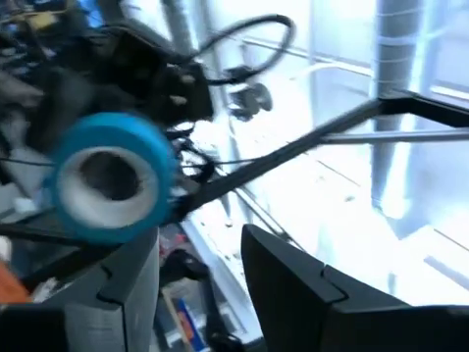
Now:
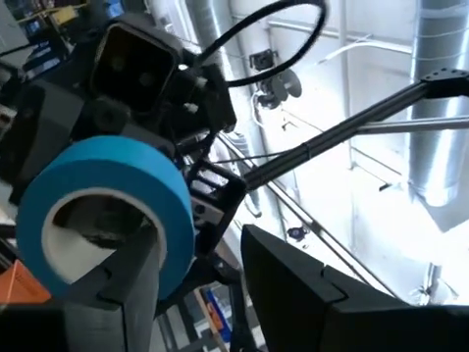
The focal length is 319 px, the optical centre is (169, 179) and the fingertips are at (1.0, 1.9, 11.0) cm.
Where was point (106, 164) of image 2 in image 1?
[117, 130]
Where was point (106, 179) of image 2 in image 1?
[117, 141]
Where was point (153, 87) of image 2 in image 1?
[148, 80]
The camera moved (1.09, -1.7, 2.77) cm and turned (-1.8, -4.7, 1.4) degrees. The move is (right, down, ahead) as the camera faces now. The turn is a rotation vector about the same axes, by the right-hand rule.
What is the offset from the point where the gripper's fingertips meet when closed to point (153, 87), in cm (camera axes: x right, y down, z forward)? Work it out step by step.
In image 1: (148, 80)
Lens distortion: small
With the camera's turn undone = (148, 80) rotated by (1.8, 4.7, -1.4) degrees = (172, 69)
Shift in x = 172 - 153 = 19 px
Pixels from centre = 172 - 169 = 3 px
Depth = (focal length * move right - pixels from centre * move ahead) / shift = (319 * 1.09 - 3 * 2.77) / 19 = (347.71 - 8.31) / 19 = 339.4 / 19 = 17.9 cm
Right of the camera = (x - centre x) * depth / focal length = (153 - 169) * 17.9 / 319 = -0.9 cm
Down from the camera = (y - centre y) * depth / focal length = (87 - 179) * 17.9 / 319 = -5.2 cm
Offset = (right, down, depth) - fingertips = (-0.9, -5.2, 17.9) - (1.0, 1.9, 11.0) = (-1.9, -7.1, 6.9) cm
If I closed now, would that point be between the fingertips? no
